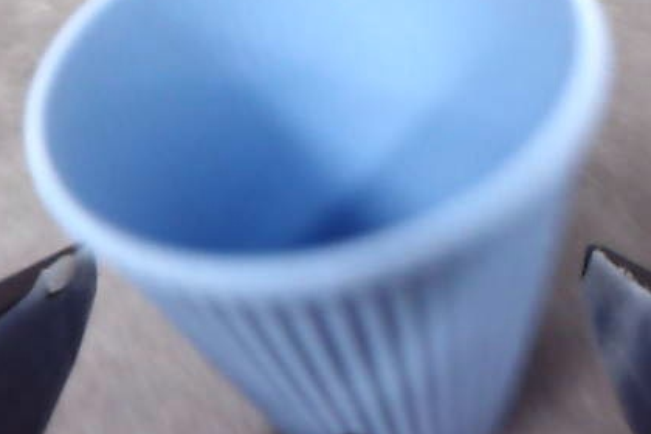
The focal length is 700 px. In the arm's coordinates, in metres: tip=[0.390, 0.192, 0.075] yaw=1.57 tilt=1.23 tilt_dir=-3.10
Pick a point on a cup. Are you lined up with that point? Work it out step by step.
Cup: at (346, 222)
Spot straight below the gripper: (367, 401)
Gap right in the image: about 0.000 m
Gap up in the image: about 0.020 m
Image right, in the arm's axes = (cos(yaw), sin(yaw)) = (cos(1.57), sin(1.57)) = (0.001, 1.000)
Image up, in the arm's axes = (-sin(yaw), cos(yaw)) = (-1.000, 0.001)
Move = gap right * image right + gap up * image up = 0.000 * (0.001, 1.000) + 0.020 * (-1.000, 0.001) = (-0.020, 0.000) m
New position = tip + move = (0.390, 0.192) + (-0.020, 0.000) = (0.370, 0.192) m
Length of the move = sqrt((-0.020)^2 + 0.000^2) = 0.02000 m
Lined up (within 0.02 m)? 0.02000 >= 0.02, so no
